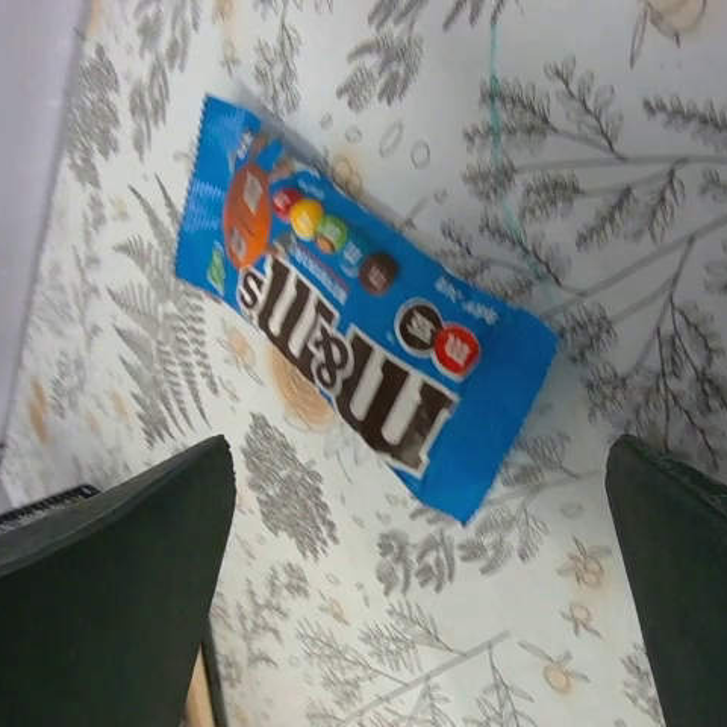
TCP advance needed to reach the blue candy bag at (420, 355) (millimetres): 24
